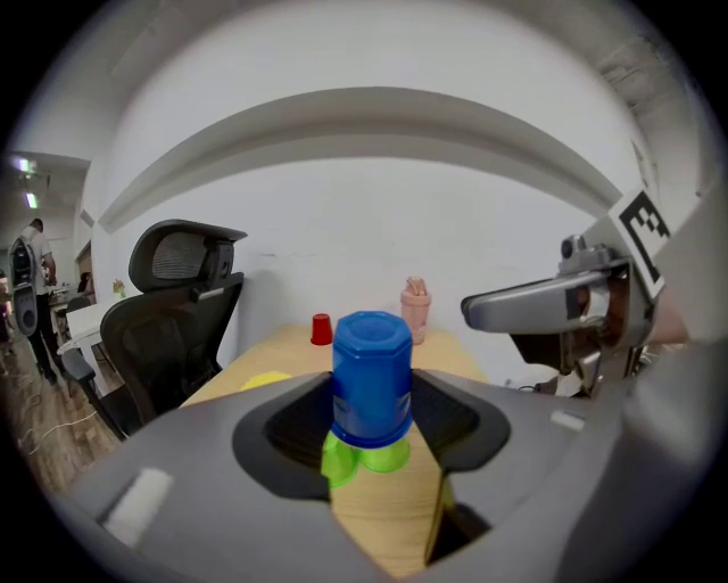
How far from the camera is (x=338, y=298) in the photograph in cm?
59.2

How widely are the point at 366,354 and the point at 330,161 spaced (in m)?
0.64

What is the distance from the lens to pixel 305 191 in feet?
1.74

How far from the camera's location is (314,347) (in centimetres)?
44.2

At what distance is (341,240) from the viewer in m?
0.56

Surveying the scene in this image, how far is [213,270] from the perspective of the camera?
31.8 centimetres

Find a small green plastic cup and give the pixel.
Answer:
(339, 459)

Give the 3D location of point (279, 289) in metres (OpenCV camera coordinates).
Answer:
(-0.326, 0.002, 0.598)

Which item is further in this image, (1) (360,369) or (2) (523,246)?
(2) (523,246)

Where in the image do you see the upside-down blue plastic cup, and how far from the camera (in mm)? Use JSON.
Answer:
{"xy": [372, 347], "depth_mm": 97}

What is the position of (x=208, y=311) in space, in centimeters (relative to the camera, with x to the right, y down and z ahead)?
(-53.0, 7.4, 45.1)

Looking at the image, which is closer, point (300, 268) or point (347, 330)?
point (347, 330)

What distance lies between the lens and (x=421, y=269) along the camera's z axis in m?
0.56

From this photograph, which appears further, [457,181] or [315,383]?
[457,181]

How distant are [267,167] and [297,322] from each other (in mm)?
605

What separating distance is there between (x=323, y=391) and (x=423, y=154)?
69.4 centimetres

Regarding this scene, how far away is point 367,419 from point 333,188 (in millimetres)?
614

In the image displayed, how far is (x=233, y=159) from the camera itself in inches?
19.86

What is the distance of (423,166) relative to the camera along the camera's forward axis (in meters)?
0.49
